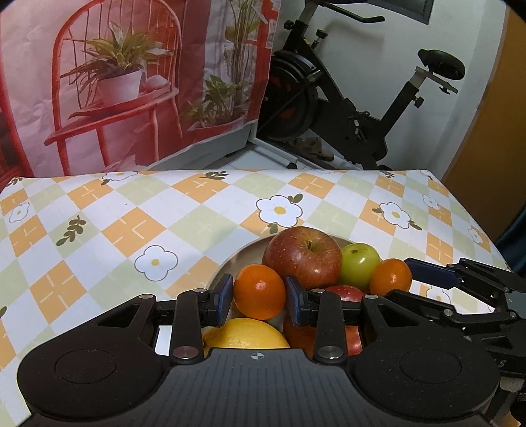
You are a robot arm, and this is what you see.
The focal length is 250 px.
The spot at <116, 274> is 0 millimeters above the work surface.
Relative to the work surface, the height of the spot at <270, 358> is 126 millimeters.
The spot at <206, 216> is 0 millimeters above the work surface.
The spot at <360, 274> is 39 millimeters above the work surface.
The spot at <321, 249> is 58 millimeters above the work surface.
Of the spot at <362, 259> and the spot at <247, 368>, the spot at <247, 368> is higher.
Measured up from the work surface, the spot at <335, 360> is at 129 millimeters.
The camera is 194 millimeters above the work surface.
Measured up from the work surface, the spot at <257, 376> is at 130 millimeters.
